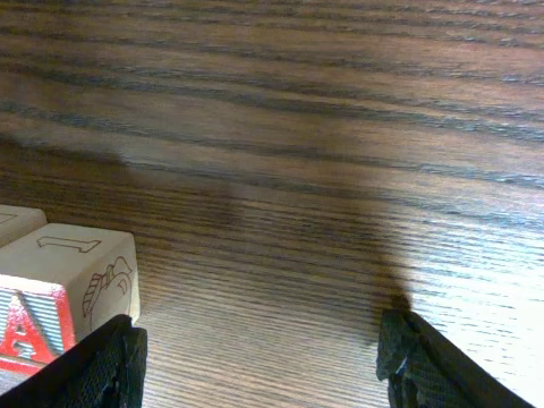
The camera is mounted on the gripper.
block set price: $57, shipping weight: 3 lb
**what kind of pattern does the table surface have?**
dark wood grain streaks

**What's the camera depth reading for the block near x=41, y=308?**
The depth is 8.2 cm.

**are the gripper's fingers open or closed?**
they're open, with a wide gap between them.

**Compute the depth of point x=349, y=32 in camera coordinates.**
It's 8.1 cm away.

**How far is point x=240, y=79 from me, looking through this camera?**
8.8 cm.

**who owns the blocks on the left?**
i can't tell who owns them from the photo.

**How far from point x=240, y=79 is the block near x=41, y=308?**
Around 7.2 cm, point to point.

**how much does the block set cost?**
the block set costs $57.

